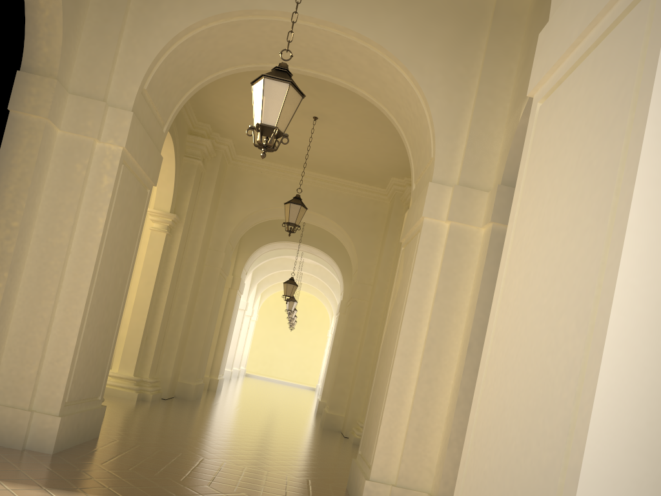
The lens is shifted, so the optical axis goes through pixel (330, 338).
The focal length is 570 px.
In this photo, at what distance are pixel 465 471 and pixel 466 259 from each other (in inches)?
147

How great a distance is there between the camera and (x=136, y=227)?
760 centimetres

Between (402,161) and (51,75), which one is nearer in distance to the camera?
(51,75)

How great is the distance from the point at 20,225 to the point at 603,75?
5705 mm

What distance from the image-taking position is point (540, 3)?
636cm

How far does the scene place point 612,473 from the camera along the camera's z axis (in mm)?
2118

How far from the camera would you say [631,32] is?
8.10 feet

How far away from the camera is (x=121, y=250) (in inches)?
284

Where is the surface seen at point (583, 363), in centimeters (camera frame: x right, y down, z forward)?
(102, 10, 228)

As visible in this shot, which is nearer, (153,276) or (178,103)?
(178,103)

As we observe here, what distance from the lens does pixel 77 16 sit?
628cm

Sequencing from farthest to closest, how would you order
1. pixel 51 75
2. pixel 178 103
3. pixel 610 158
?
1. pixel 178 103
2. pixel 51 75
3. pixel 610 158

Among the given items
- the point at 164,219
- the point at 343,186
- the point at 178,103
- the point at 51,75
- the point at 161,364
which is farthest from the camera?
the point at 343,186

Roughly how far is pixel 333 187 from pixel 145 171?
27.7 ft

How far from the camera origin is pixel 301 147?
13.5 m

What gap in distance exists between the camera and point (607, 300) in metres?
2.18

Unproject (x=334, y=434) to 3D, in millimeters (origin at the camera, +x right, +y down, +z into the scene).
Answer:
(105, 2414, 14210)

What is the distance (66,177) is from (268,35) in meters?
3.12

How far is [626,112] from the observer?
2359 millimetres

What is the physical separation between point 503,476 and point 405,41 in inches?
229

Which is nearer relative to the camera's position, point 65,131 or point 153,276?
point 65,131

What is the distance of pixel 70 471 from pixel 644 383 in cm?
544

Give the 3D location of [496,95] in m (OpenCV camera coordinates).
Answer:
(1.97, -2.89, 6.72)
